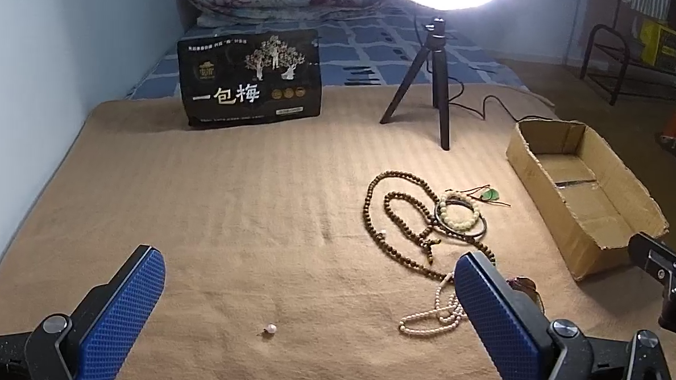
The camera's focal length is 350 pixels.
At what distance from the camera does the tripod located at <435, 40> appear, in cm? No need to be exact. roughly 50 cm
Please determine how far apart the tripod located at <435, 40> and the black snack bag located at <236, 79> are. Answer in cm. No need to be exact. roughly 32 cm
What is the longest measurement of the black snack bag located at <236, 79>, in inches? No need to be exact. roughly 9 in
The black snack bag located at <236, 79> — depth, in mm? roughly 561 mm
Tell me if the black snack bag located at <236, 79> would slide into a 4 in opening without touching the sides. no
